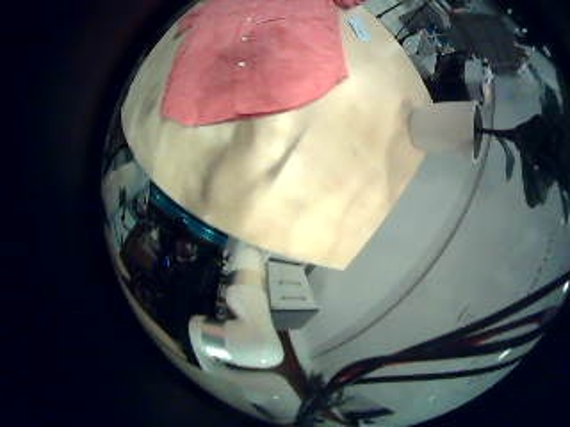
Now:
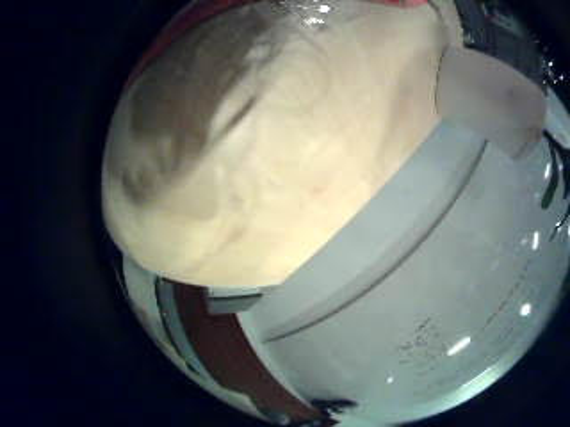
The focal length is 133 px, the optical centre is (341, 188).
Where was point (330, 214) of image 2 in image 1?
[370, 216]
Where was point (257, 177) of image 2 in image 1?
[344, 199]
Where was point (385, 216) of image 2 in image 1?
[416, 227]
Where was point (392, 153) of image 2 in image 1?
[395, 182]
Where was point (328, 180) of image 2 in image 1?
[367, 199]
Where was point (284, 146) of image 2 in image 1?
[352, 189]
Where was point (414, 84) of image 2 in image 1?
[395, 149]
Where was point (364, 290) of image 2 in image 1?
[407, 293]
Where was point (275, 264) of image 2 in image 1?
[344, 246]
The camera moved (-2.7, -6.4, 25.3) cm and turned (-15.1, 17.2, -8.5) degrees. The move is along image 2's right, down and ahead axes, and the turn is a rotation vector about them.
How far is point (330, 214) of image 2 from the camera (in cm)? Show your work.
Same point in image 1: (370, 216)
Lens distortion: small
Without the rotation = (370, 216) rotated by (15.1, -17.2, 8.5) degrees = (328, 181)
Disparity in y = 181 - 214 = -33 px
Pixels from centre = 181 - 188 = -7 px
Depth = (focal length * move down - pixels from centre * move ahead) / disparity = (133 * (-6.4) - (-7) * 25.3) / (-33) = (-851.2 - (-177.1)) / (-33) = -674.1 / (-33) = 20.4 cm
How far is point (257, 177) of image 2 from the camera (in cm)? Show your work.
Same point in image 1: (344, 199)
Lens distortion: too large to triangulate
Estimated depth: about 10.4 cm
